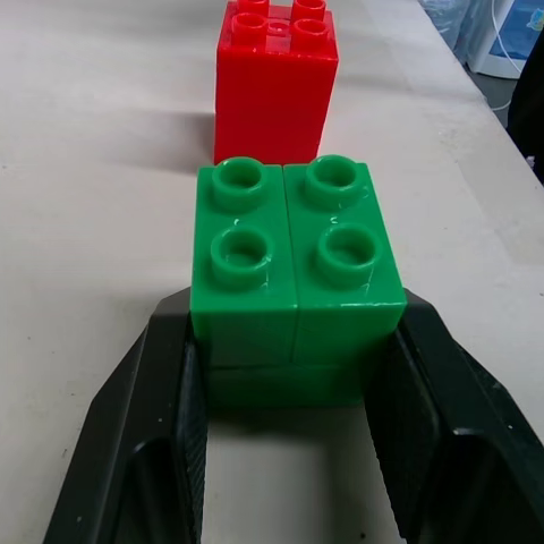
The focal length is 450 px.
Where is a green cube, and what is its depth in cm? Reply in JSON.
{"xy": [243, 278], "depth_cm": 6.8}
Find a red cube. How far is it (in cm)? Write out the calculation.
Location: (275, 50)
Opposite edges: (217, 80), (332, 82)
Apparent span = √((332 - 217)² + (82 - 80)²) = 115 px
Real span ≈ 2.9 cm
Depth = focal length × real span / apparent span = 450 × 2.9 / 115 = 11.3 cm
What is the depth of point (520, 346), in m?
0.098
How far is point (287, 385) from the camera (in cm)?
8.6
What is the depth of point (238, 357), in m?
0.079
